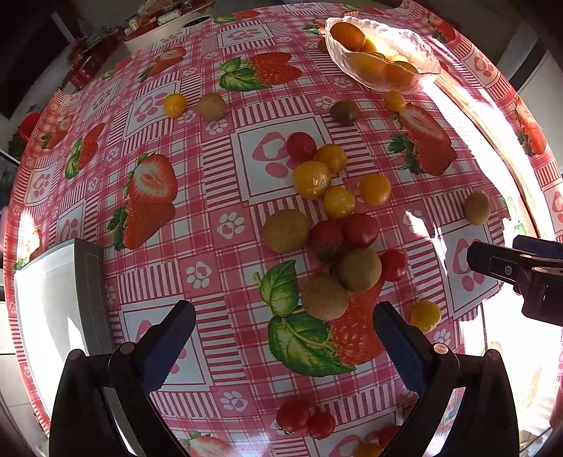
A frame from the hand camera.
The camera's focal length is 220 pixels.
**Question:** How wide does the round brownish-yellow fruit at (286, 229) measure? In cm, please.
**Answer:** 2.6cm

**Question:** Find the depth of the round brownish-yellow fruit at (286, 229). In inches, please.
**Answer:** 4.6in

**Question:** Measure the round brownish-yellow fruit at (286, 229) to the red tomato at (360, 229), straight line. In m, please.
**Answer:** 0.042m

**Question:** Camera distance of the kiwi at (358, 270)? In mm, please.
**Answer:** 111mm

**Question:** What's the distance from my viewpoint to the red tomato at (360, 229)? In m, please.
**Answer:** 0.118m

